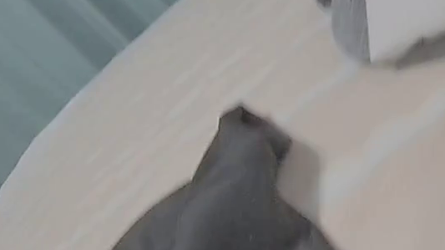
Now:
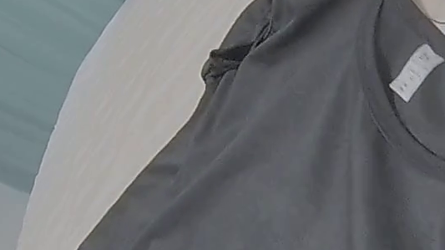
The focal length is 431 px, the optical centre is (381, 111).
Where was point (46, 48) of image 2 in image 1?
[11, 102]
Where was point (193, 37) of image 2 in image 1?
[104, 185]
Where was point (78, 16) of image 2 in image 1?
[50, 75]
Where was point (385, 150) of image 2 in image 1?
out of view
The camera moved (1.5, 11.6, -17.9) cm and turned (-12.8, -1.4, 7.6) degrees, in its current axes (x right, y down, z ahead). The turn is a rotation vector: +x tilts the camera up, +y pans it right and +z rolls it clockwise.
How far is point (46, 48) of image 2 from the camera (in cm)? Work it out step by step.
Same point in image 1: (11, 102)
Lens distortion: too large to triangulate
Estimated depth ≈ 159.3 cm
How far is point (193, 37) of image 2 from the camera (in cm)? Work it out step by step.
Same point in image 1: (104, 185)
Lens distortion: too large to triangulate
Estimated depth ≈ 53.8 cm
